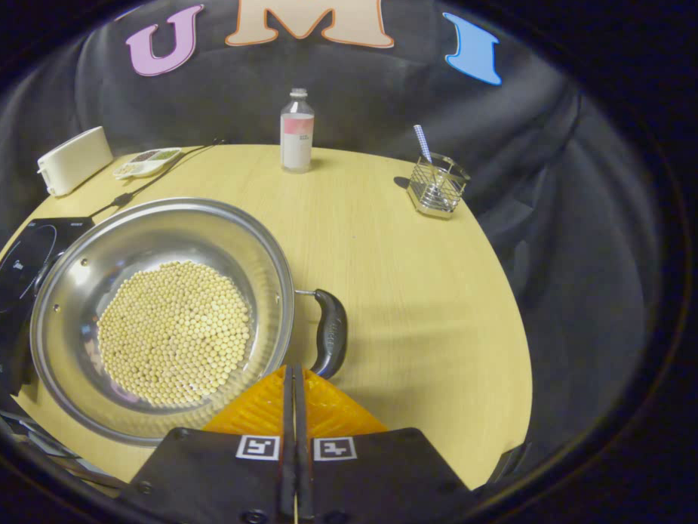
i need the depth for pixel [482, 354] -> 23.8 centimeters
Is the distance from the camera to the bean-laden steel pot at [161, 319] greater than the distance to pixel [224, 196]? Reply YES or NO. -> NO
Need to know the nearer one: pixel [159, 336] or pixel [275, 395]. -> Pixel [275, 395]
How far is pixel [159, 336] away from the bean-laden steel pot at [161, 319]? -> 2.2 centimeters
